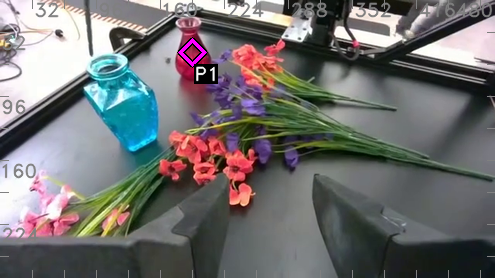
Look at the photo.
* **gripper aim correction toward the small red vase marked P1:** 4.6 in left, then 2.0 in up
